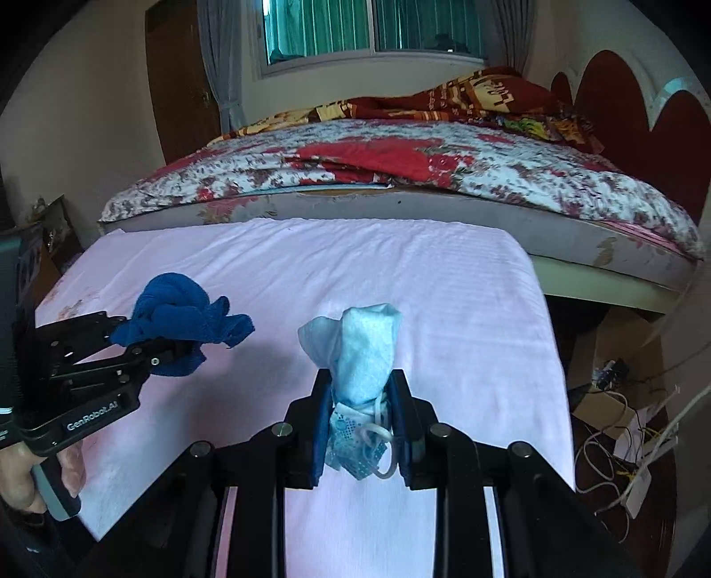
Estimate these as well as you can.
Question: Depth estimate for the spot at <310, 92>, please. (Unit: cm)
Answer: Approx. 137.4 cm.

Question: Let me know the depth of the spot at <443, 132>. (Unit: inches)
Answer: Approx. 24.7 in.

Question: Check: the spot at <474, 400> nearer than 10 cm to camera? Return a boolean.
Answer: False

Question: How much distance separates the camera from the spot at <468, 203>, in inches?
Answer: Approx. 15.9 in.

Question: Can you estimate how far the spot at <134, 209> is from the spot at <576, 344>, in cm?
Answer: Approx. 138.4 cm.

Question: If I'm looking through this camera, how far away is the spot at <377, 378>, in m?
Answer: Approx. 0.098 m.

